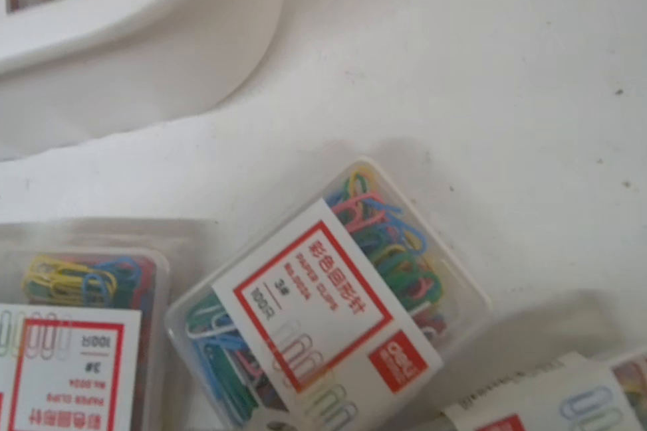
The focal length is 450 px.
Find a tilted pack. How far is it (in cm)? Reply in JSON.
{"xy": [326, 296], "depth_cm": 11.2}
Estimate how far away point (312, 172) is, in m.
0.14
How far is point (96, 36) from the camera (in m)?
0.08
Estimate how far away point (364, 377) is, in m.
0.11
